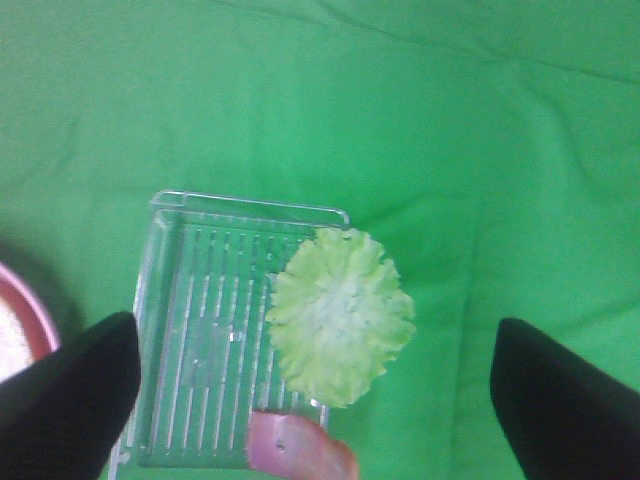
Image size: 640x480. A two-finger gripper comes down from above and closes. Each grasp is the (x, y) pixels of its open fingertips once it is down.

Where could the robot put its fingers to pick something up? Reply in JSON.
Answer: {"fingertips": [[209, 180], [217, 218]]}

